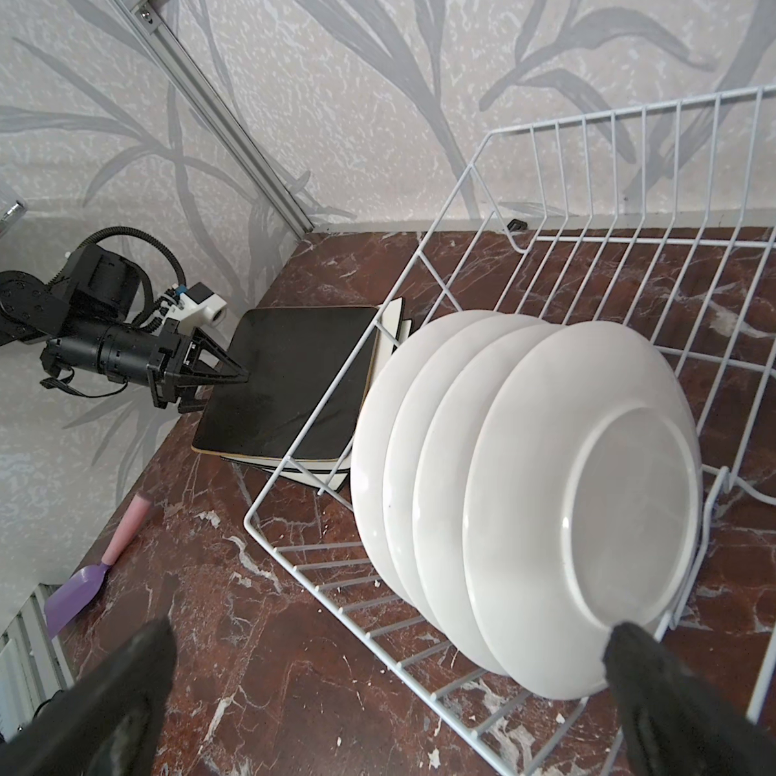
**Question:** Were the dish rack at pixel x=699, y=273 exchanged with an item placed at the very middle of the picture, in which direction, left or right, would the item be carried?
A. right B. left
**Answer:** A

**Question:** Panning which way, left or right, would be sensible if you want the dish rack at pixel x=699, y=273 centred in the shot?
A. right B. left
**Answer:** A

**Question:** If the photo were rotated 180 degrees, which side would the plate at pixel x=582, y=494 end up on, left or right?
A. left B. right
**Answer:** A

